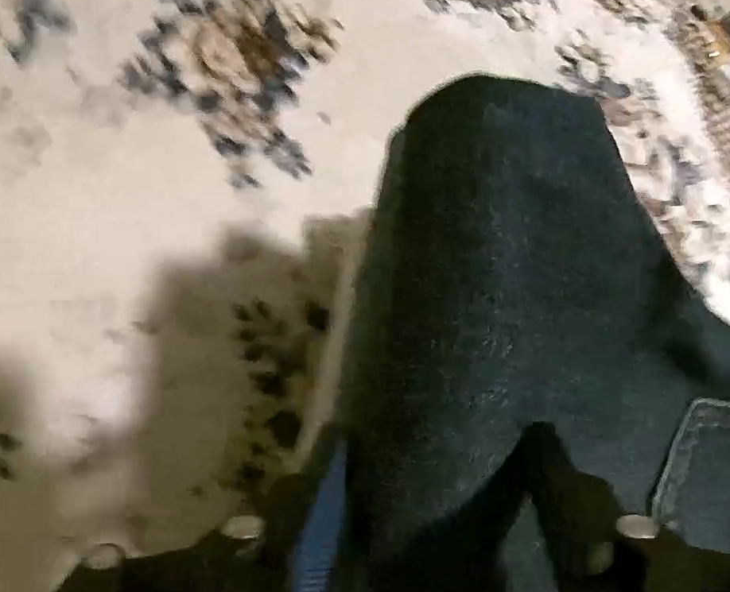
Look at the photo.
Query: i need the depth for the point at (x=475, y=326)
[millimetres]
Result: 137 millimeters
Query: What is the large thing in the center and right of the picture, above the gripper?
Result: A dark piece of fabric or clothing
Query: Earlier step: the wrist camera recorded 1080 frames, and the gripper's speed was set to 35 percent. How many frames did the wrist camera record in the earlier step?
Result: The wrist camera recorded 1080 frames.
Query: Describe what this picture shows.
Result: A dark, stitched piece of fabric or clothing lies on a cream surface with a floral pattern, with parts of a black gripper along the bottom edge.
